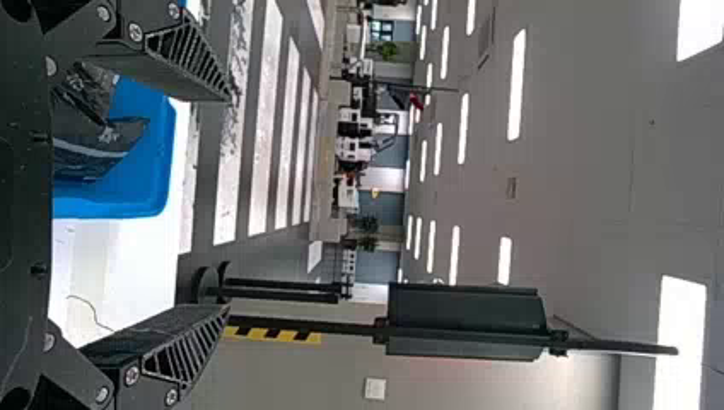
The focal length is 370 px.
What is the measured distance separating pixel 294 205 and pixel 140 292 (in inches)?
174.87

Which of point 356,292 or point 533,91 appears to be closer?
point 533,91

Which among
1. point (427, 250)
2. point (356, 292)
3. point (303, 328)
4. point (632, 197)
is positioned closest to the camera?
point (303, 328)

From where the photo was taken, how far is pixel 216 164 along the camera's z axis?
2398 millimetres

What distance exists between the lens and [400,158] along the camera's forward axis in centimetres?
1076.8

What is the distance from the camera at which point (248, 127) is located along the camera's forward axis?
2.97 metres

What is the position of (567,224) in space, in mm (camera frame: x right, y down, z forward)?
(1650, 175, 2961)

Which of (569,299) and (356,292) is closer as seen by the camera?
(569,299)

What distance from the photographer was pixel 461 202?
20.141 feet

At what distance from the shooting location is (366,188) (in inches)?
423.99

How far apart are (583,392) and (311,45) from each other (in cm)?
509.7

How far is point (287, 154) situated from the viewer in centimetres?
434.3

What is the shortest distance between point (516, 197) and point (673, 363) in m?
2.30

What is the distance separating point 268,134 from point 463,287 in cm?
249.0

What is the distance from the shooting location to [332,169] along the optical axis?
6.75 m

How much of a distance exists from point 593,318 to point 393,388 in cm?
149.6

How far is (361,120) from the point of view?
847.6cm

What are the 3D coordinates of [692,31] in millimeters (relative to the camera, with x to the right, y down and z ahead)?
(1728, -900, 1927)

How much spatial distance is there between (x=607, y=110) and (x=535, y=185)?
1133 mm

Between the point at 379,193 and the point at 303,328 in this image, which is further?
the point at 379,193

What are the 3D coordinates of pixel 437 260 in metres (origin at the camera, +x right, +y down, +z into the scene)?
(1.515, 1.162, 7.461)

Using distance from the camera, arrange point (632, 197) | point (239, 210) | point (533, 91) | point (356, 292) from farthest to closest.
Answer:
point (356, 292)
point (533, 91)
point (239, 210)
point (632, 197)

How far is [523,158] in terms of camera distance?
12.767 ft
